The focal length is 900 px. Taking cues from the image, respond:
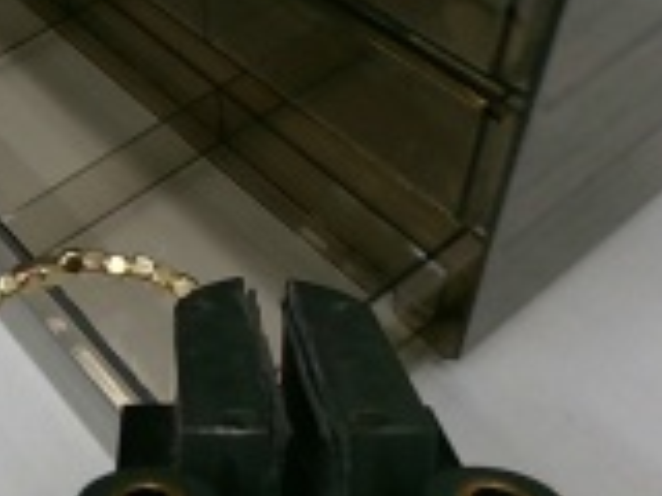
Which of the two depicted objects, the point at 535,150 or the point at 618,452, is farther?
the point at 618,452

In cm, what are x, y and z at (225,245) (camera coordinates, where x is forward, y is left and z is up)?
(21.3, 2.5, 0.0)

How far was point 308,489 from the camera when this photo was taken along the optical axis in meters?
0.082

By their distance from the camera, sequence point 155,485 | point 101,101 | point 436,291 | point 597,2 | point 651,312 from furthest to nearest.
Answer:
point 101,101 > point 651,312 > point 436,291 > point 597,2 > point 155,485

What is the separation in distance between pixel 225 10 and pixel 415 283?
6.9cm

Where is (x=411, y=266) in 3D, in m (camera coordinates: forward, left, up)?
(0.169, -0.014, -0.004)

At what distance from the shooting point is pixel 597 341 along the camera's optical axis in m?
0.201

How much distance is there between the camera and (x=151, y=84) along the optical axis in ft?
0.792

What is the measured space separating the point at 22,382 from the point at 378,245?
82mm

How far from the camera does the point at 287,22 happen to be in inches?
6.81

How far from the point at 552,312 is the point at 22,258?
0.373ft

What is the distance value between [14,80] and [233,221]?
0.084 metres

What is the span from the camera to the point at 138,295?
8.00 inches

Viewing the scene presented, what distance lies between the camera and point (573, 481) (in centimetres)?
18.0

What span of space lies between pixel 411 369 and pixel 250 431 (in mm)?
120

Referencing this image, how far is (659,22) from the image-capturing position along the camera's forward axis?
0.508 feet

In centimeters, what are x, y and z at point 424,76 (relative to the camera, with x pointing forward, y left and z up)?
(15.2, -1.4, 2.8)

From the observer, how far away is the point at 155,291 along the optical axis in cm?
20.4

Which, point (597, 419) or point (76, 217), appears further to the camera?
point (76, 217)

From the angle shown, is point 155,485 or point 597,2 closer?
point 155,485

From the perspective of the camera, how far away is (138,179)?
224 millimetres

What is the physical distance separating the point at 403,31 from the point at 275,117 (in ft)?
0.174

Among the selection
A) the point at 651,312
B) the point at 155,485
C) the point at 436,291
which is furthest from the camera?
the point at 651,312
